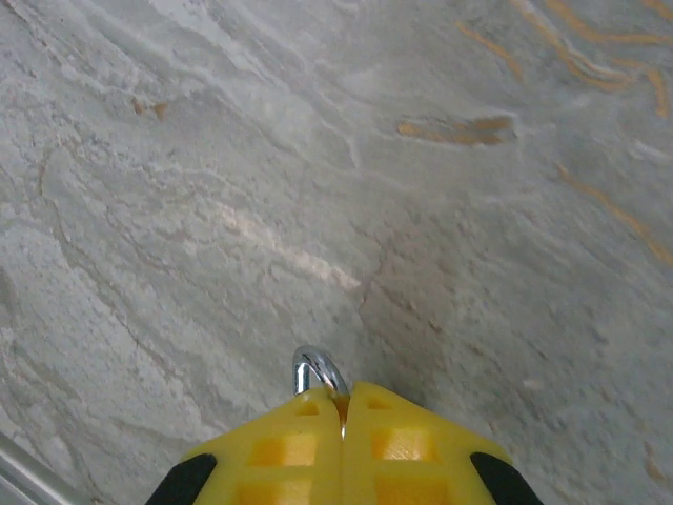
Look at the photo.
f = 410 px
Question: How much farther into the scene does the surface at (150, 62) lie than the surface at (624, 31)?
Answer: 0.034 m

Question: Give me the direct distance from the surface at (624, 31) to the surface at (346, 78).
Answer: 0.052 m

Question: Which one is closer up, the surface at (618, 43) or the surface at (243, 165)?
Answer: The surface at (618, 43)

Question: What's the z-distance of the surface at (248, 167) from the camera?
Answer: 0.104 m

